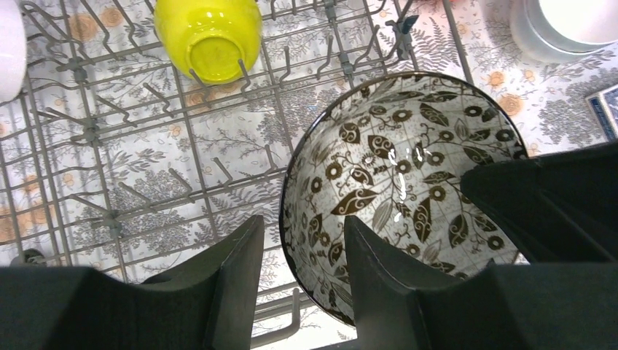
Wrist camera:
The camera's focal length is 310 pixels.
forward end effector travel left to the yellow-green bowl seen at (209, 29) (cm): 21.4
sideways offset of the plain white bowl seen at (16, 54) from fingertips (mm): left 283
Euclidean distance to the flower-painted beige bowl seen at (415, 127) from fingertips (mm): 75
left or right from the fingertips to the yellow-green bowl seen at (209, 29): left
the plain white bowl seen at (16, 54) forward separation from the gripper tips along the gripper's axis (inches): 8.0
